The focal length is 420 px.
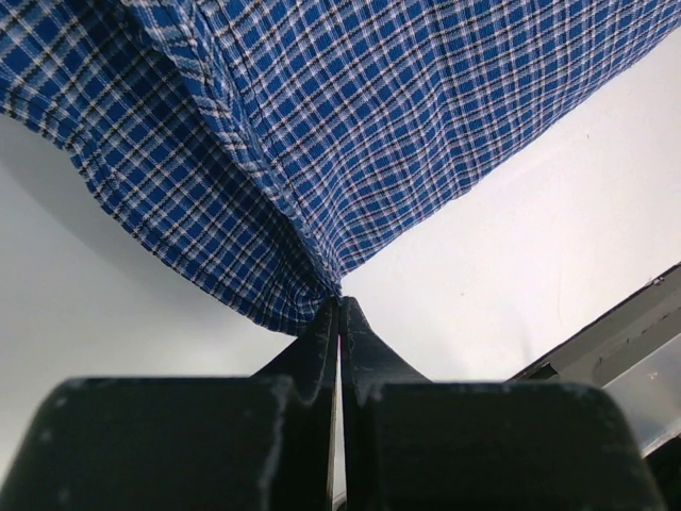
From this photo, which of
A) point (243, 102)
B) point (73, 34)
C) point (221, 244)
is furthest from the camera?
point (221, 244)

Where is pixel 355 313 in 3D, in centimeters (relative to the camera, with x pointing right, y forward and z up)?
(0.4, 12.6, -1.6)

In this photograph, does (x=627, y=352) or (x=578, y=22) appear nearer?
(x=578, y=22)

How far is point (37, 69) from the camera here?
0.092 m

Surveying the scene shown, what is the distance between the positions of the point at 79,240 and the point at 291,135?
7.4cm

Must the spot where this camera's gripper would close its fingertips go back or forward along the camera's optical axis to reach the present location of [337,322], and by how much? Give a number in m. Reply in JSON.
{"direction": "back", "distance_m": 0.030}

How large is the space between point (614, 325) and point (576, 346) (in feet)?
0.127

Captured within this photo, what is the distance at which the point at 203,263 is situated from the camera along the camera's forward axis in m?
0.136

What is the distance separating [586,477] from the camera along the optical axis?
30 millimetres

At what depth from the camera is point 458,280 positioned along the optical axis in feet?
0.724

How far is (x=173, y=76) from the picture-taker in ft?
0.348

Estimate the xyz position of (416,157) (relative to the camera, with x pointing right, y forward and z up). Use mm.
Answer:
(25, 146, 36)

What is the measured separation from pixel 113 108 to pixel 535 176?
179 millimetres

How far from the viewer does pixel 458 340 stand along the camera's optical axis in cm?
25.4

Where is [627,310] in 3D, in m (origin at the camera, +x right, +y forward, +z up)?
(0.226, 0.329, -0.041)

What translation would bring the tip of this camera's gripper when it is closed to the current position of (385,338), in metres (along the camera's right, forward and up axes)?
(0.024, 0.073, -0.024)

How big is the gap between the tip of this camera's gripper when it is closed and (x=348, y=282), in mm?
39

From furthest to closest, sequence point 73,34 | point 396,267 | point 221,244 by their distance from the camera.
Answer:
point 396,267
point 221,244
point 73,34

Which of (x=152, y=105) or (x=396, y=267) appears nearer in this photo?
(x=152, y=105)

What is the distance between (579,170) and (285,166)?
16.4 centimetres

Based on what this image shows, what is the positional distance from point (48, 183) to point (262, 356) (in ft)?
0.360

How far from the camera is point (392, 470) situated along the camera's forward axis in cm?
3.1

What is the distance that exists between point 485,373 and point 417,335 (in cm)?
9.3

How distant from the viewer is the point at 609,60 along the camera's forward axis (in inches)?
6.14

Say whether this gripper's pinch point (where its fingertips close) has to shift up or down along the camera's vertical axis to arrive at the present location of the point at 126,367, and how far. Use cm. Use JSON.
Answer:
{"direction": "down", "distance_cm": 2.5}

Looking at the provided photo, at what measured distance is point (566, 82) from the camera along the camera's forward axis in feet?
0.496

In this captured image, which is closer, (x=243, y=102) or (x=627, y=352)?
(x=243, y=102)
